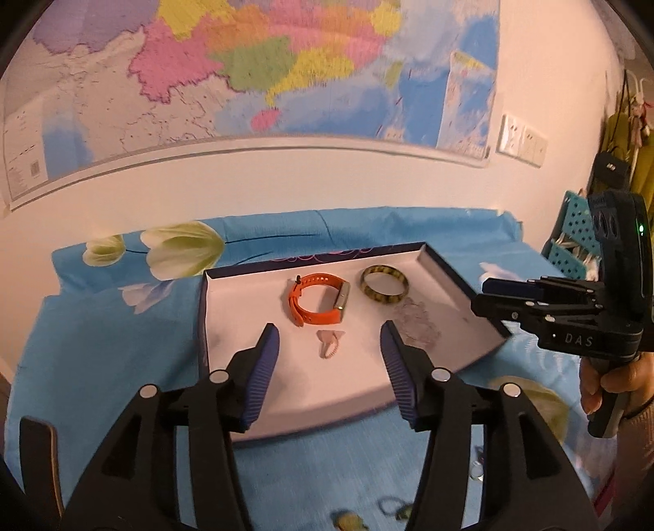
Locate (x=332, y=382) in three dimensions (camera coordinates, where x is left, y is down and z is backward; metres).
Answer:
(-0.003, 0.102, -0.199)

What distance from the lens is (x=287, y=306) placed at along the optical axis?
0.26 metres

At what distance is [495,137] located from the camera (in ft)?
1.26

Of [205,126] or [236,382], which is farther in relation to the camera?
[205,126]

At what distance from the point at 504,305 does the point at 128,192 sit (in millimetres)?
434

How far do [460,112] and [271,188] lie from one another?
34.6cm

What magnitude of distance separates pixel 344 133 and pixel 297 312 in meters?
0.24

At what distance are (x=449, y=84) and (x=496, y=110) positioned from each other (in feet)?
0.47

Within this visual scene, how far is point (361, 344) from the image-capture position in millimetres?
234

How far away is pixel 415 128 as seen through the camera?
334 millimetres

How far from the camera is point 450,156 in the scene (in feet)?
1.26

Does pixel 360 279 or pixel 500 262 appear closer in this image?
pixel 360 279

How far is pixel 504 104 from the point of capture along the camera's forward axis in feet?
1.11

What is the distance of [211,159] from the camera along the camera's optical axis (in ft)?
0.91

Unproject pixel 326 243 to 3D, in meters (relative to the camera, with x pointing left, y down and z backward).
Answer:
(0.004, -0.030, -0.366)

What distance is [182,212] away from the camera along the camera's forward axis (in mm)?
300

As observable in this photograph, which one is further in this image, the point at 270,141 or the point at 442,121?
the point at 442,121
